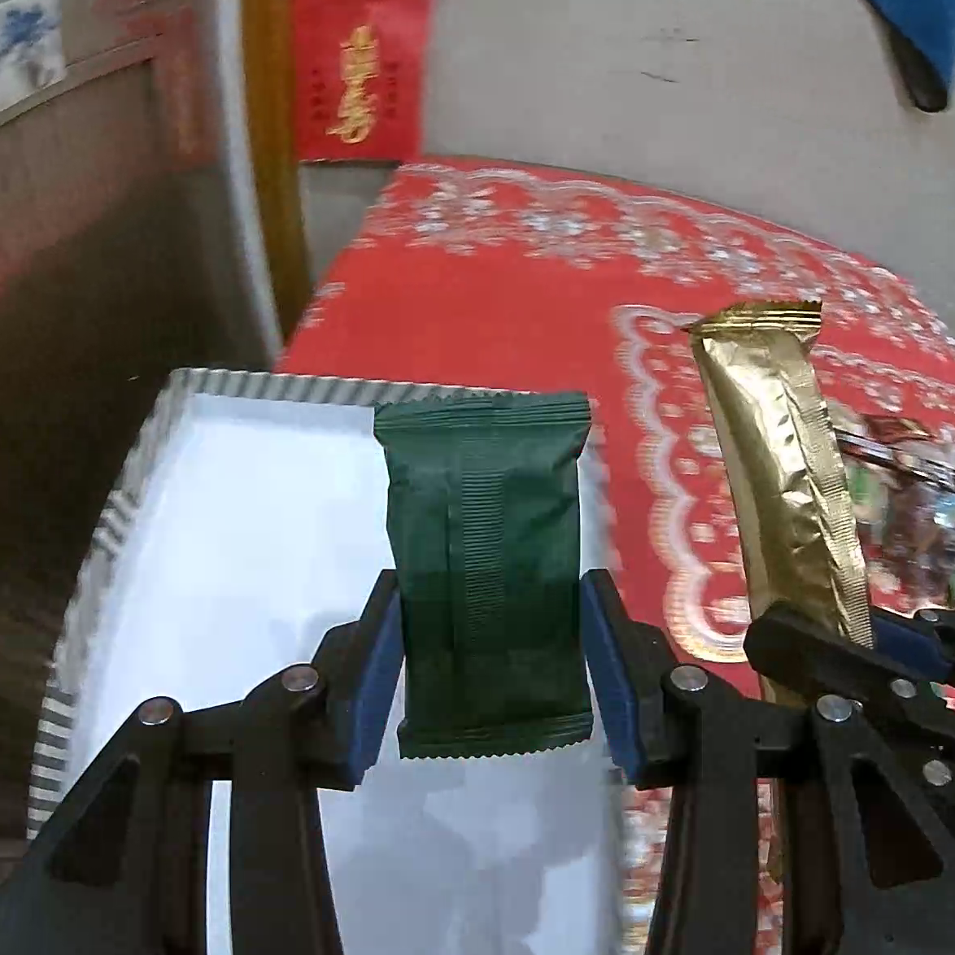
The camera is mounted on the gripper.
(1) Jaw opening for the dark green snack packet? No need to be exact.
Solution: Close to 44 mm.
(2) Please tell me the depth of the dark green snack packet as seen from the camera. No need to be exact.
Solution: The dark green snack packet sits about 116 mm away.
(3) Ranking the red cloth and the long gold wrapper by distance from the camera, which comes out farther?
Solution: The red cloth is deeper.
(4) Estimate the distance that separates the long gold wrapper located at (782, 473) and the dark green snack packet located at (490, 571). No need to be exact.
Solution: That's roughly 83 mm.
